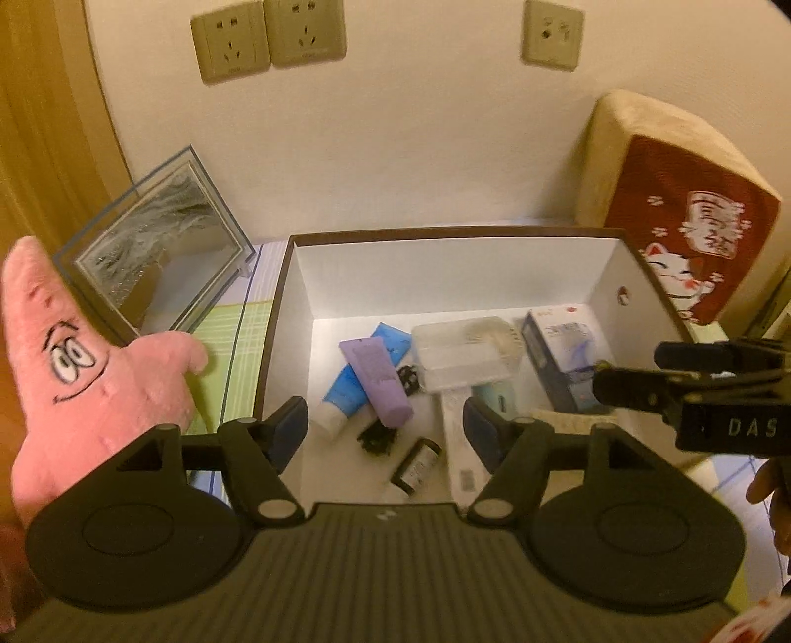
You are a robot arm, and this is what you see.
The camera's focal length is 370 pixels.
To pick up the purple tube near column 366, row 355, how wide is it across?
[a] 11.8cm
[b] 3.3cm
[c] 5.0cm
[d] 7.7cm
=> [b] 3.3cm
